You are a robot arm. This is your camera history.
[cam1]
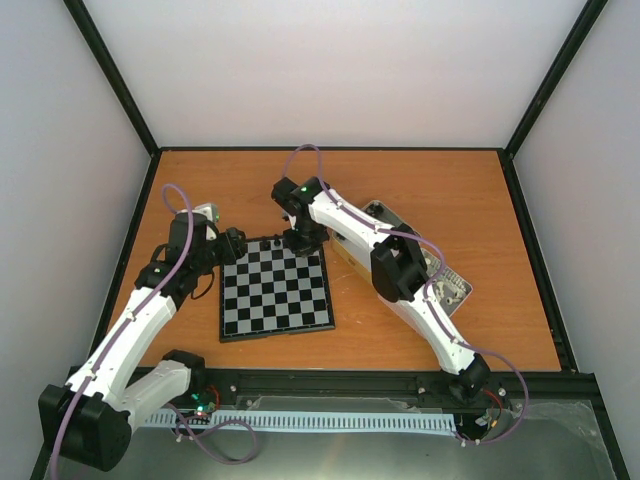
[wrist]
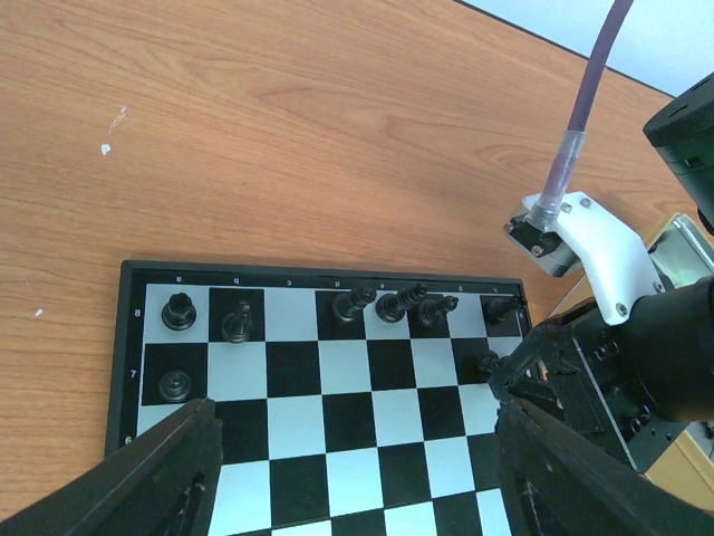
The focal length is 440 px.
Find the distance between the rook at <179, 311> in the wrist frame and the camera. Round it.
8 inches
